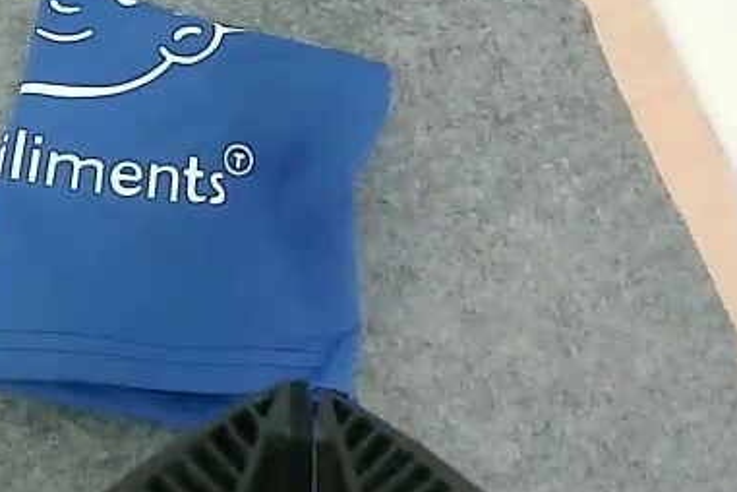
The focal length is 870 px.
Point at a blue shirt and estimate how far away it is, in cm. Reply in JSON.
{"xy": [165, 276], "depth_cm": 30.8}
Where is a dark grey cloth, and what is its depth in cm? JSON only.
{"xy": [552, 341], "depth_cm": 39.1}
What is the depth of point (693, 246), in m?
0.438
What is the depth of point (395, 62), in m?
0.405
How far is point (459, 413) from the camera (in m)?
0.364
